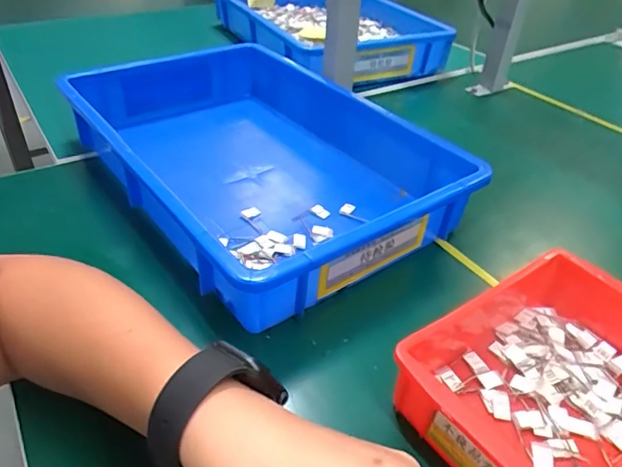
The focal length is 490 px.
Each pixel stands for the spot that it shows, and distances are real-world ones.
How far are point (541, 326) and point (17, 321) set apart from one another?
1.257 ft

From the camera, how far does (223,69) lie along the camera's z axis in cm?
66.6

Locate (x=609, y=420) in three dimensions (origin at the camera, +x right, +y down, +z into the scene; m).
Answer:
(0.206, 0.129, 0.349)

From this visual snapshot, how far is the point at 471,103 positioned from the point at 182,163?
0.490m

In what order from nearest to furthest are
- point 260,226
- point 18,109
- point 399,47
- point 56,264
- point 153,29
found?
1. point 56,264
2. point 260,226
3. point 399,47
4. point 153,29
5. point 18,109

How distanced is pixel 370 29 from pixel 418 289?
61.7 centimetres

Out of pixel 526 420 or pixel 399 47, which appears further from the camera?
pixel 399 47

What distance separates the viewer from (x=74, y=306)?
10.99 inches

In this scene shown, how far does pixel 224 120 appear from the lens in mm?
663

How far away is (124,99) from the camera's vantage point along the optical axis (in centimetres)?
60.0

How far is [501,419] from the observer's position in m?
0.346

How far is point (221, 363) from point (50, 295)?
12.9 centimetres

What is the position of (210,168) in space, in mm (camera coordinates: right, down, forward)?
(-119, -77, 580)

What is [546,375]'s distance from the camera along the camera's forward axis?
0.370 metres

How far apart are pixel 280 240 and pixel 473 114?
462 mm

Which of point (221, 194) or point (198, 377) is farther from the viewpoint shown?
point (221, 194)

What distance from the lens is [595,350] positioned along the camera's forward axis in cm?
39.5

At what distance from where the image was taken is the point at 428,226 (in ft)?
1.563

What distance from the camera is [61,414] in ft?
1.012

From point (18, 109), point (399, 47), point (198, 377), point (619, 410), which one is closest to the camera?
point (198, 377)

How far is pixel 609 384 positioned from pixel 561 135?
473mm

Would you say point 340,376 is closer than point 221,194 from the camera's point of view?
Yes

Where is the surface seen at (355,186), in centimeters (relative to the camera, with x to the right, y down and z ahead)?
(4.9, -5.2, 54.9)
